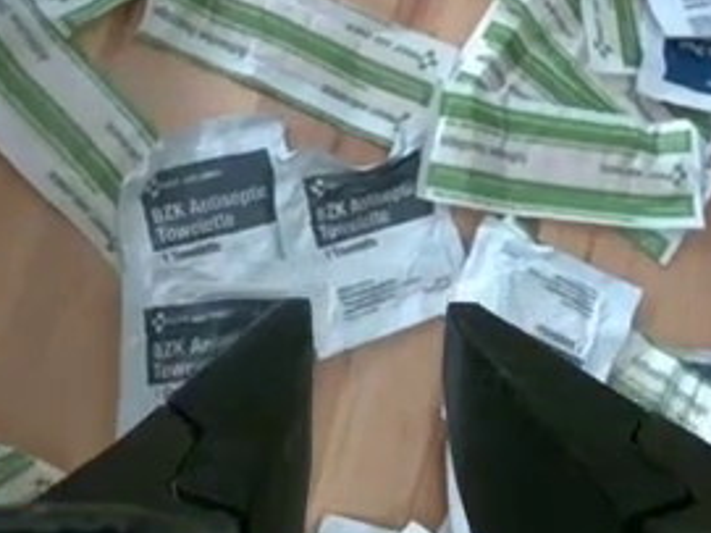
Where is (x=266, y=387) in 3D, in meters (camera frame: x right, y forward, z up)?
(-0.008, 0.080, -0.011)

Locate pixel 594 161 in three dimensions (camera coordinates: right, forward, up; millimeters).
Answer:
(69, 250, 31)

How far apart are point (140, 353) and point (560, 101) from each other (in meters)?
0.138

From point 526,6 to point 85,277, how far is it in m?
0.147

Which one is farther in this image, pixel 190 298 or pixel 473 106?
pixel 473 106

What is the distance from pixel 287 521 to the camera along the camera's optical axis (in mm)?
81

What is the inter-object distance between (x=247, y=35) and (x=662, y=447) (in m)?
0.182

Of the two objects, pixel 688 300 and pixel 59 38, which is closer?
pixel 59 38

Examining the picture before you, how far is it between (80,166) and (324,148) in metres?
0.065

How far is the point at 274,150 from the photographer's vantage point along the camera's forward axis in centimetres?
22.5

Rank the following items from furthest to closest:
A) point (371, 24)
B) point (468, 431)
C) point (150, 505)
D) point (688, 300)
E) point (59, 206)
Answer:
1. point (688, 300)
2. point (371, 24)
3. point (59, 206)
4. point (468, 431)
5. point (150, 505)

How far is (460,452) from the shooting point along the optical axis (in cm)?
9.9

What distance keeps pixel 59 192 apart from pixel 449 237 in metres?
0.104

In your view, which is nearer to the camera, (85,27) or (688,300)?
(85,27)

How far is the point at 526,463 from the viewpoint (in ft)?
0.263

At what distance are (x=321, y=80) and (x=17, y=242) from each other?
9.1 cm

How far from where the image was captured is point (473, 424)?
0.094m

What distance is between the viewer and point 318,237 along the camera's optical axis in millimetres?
225

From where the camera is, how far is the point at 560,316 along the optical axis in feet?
0.791

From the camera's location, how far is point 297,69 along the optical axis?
0.753 feet

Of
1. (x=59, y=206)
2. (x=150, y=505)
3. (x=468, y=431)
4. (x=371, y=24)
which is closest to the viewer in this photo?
(x=150, y=505)

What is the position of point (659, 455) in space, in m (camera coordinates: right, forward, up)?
(0.024, 0.069, -0.015)

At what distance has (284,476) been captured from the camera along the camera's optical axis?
0.074 meters
